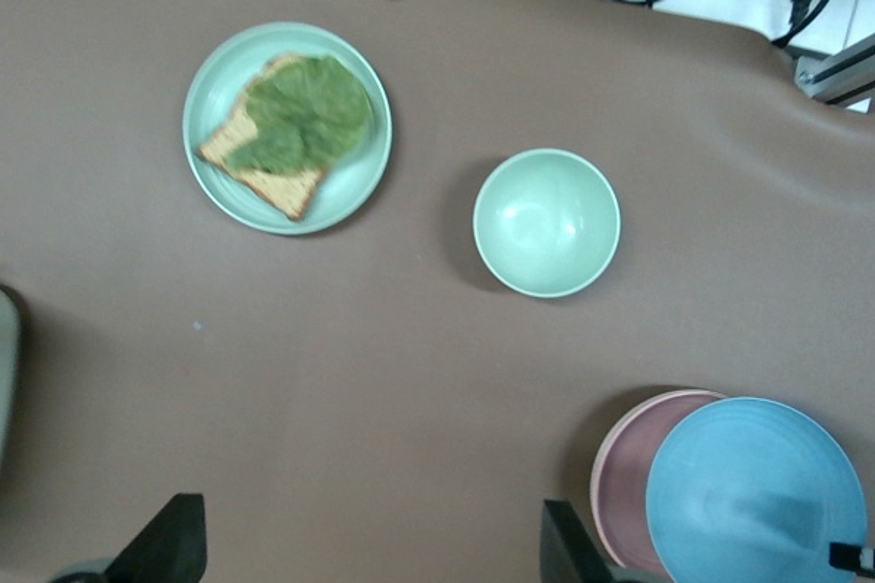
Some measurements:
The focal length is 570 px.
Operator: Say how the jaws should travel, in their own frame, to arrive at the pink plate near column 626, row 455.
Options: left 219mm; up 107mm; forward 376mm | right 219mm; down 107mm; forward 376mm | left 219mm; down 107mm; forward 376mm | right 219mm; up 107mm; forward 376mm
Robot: right 219mm; down 107mm; forward 376mm
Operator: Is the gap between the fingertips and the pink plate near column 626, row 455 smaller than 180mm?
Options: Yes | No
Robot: No
